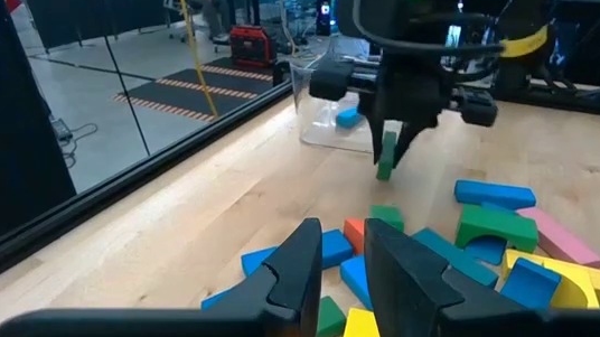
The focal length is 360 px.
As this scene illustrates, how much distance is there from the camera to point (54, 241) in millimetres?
329

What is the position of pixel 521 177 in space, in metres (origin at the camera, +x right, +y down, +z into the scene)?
(0.261, 0.011, 0.421)

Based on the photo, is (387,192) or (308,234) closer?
(308,234)

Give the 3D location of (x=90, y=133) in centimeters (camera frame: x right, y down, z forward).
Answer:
(-144.8, -23.9, 251.6)

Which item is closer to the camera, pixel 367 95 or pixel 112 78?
pixel 367 95

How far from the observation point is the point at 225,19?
424.4cm

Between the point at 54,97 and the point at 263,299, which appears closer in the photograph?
the point at 263,299

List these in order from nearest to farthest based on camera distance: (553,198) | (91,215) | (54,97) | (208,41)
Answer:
(91,215)
(553,198)
(54,97)
(208,41)

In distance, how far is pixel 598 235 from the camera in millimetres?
331

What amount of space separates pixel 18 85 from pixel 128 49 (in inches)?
147.30

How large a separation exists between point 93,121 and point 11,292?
279.7 centimetres

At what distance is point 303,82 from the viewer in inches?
20.05

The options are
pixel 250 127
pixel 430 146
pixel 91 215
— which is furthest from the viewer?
pixel 250 127

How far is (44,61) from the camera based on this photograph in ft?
13.248

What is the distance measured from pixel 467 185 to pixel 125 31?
216.53 inches

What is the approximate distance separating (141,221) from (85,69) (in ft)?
13.831

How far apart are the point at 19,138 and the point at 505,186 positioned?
1435 millimetres

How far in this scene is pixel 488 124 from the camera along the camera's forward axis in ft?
1.130

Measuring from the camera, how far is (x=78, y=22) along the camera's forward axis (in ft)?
14.291

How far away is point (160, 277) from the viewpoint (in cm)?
29.3

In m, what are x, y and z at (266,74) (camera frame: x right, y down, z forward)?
(-0.319, -0.908, 3.542)

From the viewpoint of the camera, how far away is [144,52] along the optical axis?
4.433m

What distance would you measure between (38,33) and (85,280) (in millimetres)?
4752
